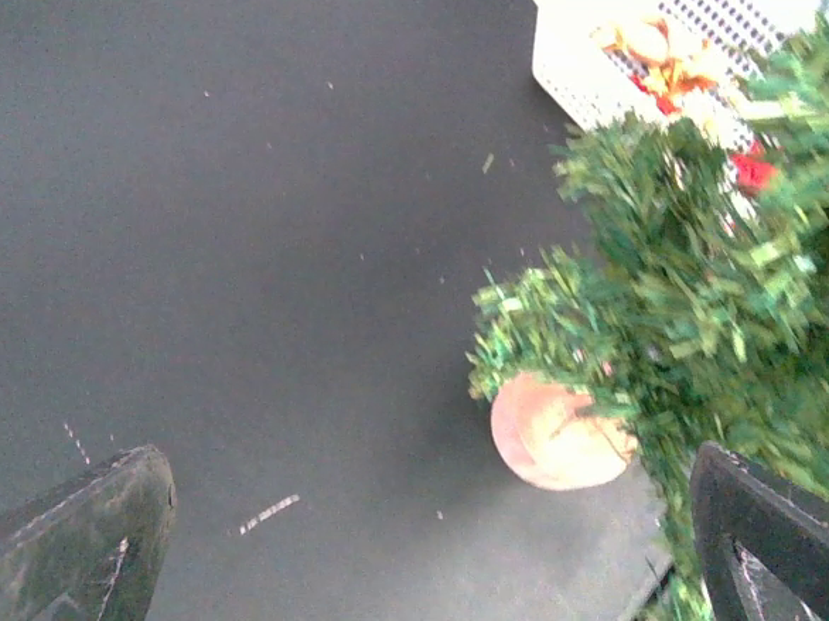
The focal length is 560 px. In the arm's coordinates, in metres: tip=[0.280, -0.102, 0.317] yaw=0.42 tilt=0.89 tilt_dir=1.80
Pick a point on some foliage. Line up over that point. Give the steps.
Foliage: pixel (736, 334)
Spot straight below the gripper: (337, 519)
Offset right in the picture ≈ 0.103 m
Offset up in the picture ≈ 0.047 m
Picture right, in the arm's axes = (cos(yaw), sin(yaw)) = (cos(0.42), sin(0.42)) = (0.913, 0.408)
Picture up, in the arm's axes = (-sin(yaw), cos(yaw)) = (-0.408, 0.913)
Move = offset right × picture right + offset up × picture up = 0.103 × (0.913, 0.408) + 0.047 × (-0.408, 0.913) = (0.075, 0.085) m
Target = tip + move = (0.280, -0.102) + (0.075, 0.085) = (0.355, -0.017) m
Distance to move = √(0.075² + 0.085²) = 0.113 m
Already lined up (within 0.02 m)? 0.113 ≥ 0.02, so no
